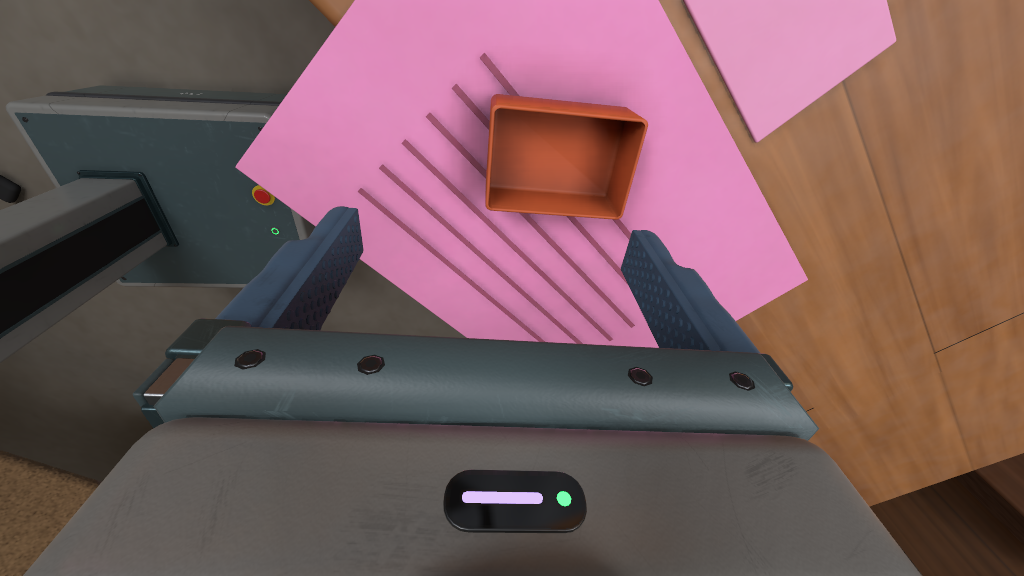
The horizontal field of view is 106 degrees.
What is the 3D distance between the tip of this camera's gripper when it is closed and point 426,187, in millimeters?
264

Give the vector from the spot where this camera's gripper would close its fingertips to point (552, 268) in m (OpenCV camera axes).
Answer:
(0.055, -0.003, 0.301)

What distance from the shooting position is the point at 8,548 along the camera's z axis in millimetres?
1020

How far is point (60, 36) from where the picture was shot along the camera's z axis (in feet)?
2.975

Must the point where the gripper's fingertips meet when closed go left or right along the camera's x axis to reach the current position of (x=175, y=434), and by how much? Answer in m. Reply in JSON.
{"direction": "left", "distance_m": 0.042}

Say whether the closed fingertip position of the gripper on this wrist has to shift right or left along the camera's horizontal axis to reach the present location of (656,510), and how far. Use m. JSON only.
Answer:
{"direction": "right", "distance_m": 0.026}

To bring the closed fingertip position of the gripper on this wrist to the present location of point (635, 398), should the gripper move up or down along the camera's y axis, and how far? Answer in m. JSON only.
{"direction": "down", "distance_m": 0.040}

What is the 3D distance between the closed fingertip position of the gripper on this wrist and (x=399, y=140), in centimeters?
26.2

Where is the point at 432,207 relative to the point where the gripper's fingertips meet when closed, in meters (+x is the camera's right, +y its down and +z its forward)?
(-0.079, -0.066, 0.249)

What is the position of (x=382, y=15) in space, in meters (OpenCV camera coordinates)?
(-0.105, -0.222, 0.315)

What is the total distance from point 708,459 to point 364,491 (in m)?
0.051

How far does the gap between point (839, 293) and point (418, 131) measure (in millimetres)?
564

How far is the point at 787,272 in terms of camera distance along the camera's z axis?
0.484 metres

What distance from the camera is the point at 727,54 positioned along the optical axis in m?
0.342

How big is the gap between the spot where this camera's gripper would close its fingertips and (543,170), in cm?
24.9

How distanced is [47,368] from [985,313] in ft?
8.694

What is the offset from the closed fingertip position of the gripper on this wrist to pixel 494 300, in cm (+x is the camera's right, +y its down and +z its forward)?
(-1.6, 3.6, 32.0)

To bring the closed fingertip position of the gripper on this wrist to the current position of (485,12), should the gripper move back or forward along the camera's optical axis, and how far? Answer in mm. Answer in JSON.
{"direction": "forward", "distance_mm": 155}

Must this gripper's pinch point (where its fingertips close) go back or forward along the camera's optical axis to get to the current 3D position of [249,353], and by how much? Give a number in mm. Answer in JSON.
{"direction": "back", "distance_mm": 94}

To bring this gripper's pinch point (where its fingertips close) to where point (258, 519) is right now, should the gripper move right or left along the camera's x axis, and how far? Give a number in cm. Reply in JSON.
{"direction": "left", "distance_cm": 2.5}
